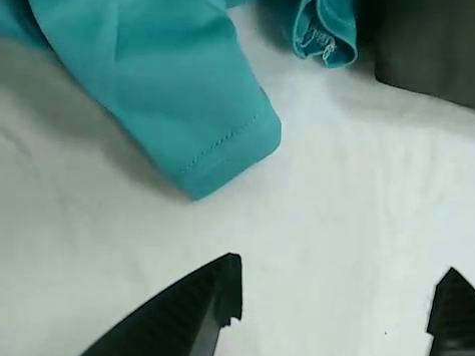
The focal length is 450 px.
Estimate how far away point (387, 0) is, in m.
0.18
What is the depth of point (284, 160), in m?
0.20
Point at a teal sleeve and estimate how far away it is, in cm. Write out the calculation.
Pixel: (146, 38)
Opposite edges: (87, 91), (233, 30)
Size in the image = √((233 - 87)² + (91 - 30)²) = 158 px
Physical size ≈ 5.9 cm
Depth = focal length × physical size / size in the image = 450 × 5.9 / 158 = 16.8 cm
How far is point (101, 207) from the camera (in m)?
0.19
